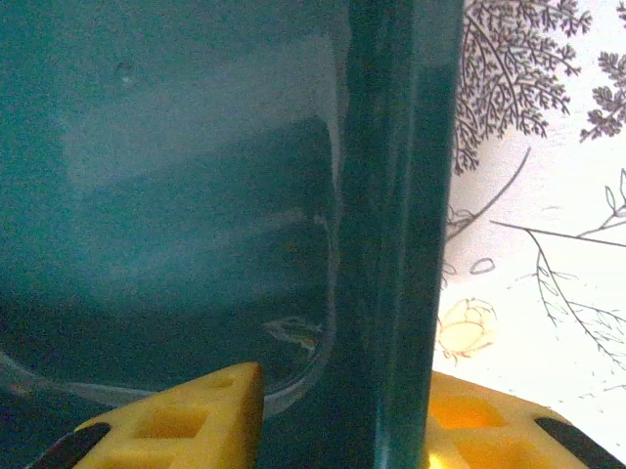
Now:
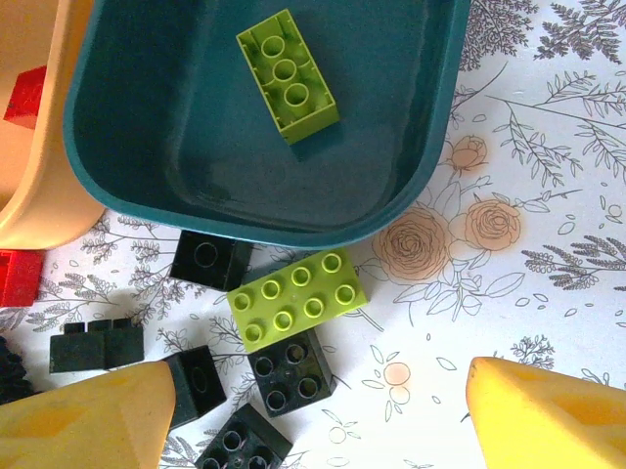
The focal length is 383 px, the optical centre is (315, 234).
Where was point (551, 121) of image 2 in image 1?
[609, 262]
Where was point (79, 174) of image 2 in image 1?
out of view
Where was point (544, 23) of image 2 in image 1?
[602, 57]
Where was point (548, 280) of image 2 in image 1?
out of view
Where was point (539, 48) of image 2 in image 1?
[591, 114]
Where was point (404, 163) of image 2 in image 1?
[362, 380]
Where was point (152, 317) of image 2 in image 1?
out of view
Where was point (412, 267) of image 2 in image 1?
out of view
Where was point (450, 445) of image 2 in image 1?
out of view
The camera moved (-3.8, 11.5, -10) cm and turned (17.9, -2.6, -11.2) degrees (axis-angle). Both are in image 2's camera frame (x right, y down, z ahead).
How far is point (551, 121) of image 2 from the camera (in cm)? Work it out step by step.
Same point in image 1: (609, 262)
Lens distortion: small
Without the rotation = (609, 262) rotated by (-17.9, 2.6, 11.2) degrees = (645, 462)
Shift in y = 462 - 121 = 341 px
Pixels from centre = 462 - 234 = 228 px
Depth = (focal length * move down - pixels from centre * move ahead) / shift = (383 * 11.5 - 228 * (-10)) / 341 = (4404.5 - (-2280)) / 341 = 6684.5 / 341 = 19.6 cm
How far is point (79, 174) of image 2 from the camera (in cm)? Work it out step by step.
Same point in image 1: out of view, so can't triangulate
Estimated depth ≈ 16.2 cm
